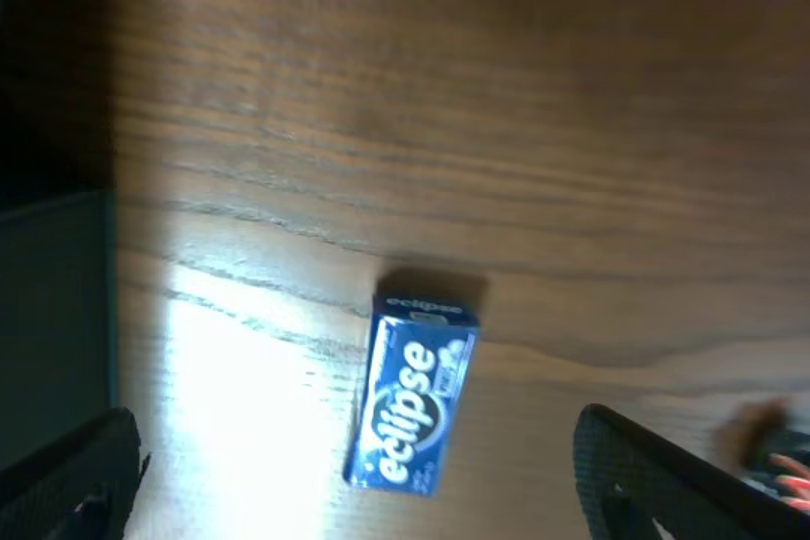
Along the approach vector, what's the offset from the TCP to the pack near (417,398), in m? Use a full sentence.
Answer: Along the gripper's pointing direction, the pack near (417,398) lies ahead of the fingertips by 0.071 m.
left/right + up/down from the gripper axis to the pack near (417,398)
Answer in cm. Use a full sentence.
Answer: In the gripper's frame, pointing the fingers straight at the pack near (417,398) calls for a shift of 2.5 cm to the right and 4.7 cm down.
